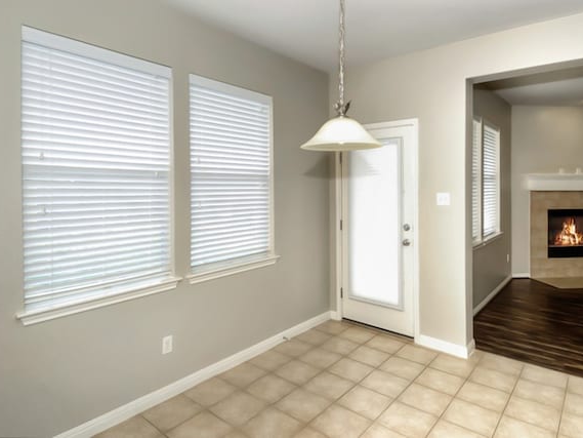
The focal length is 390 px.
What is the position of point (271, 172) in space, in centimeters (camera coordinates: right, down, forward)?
(-18, -41, 346)

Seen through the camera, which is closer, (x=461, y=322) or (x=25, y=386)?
(x=25, y=386)

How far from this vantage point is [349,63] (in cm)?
378

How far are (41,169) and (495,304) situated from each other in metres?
4.89

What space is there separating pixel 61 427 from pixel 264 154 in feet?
7.77

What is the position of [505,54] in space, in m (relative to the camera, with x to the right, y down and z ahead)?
(1.69, -1.29, 3.01)

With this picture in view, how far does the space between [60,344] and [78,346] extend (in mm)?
98

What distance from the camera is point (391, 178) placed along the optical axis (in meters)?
3.73

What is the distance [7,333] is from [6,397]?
321mm

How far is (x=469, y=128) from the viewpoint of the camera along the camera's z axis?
10.8 ft

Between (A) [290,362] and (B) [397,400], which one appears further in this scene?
(A) [290,362]

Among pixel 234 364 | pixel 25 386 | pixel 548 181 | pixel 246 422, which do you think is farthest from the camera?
pixel 548 181

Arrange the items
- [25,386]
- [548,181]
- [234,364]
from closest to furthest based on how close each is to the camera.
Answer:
1. [25,386]
2. [234,364]
3. [548,181]

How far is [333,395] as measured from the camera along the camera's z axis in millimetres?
2707

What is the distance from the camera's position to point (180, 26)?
2.72m

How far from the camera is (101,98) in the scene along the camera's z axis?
7.62ft

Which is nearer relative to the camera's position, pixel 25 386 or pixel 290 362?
pixel 25 386

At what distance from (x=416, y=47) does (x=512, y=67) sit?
2.63 feet

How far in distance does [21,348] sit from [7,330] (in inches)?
4.7

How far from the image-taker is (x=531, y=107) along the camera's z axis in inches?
233

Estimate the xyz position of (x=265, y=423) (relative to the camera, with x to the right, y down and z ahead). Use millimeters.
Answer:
(-159, 1269, 2404)

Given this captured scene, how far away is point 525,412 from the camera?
2449mm

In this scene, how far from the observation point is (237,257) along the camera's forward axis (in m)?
3.23
